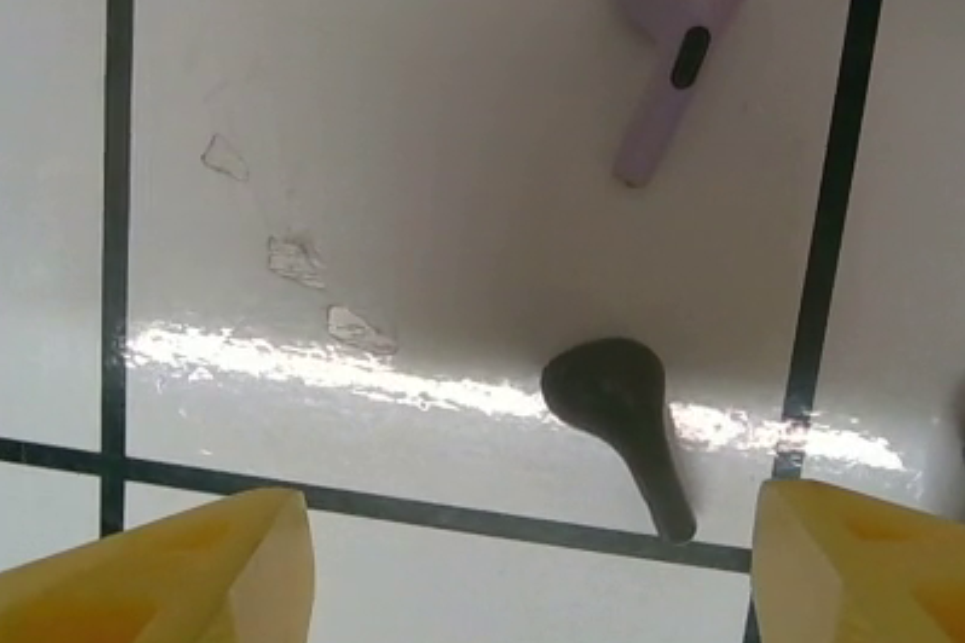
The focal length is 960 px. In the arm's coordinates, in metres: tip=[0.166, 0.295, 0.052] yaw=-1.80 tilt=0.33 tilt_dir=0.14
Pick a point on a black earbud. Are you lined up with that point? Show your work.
Black earbud: pixel (620, 419)
Going straight down, the gripper lands at: (560, 397)
Gap right in the picture ≈ 0.008 m
Gap up in the picture ≈ -0.002 m
Picture right, in the arm's axes = (cos(yaw), sin(yaw)) = (cos(-1.80), sin(-1.80)) = (-0.227, -0.974)
Picture up, in the arm's axes = (-sin(yaw), cos(yaw)) = (0.974, -0.227)
Move = gap right × picture right + gap up × picture up = 0.008 × (-0.227, -0.974) + (-0.002) × (0.974, -0.227) = (-0.004, -0.007) m
New position = tip + move = (0.166, 0.295) + (-0.004, -0.007) = (0.162, 0.288) m
Length of the move = √((-0.004)² + (-0.007)²) = 0.008 m
Lined up (within 0.02 m)? 0.008 < 0.02, so yes
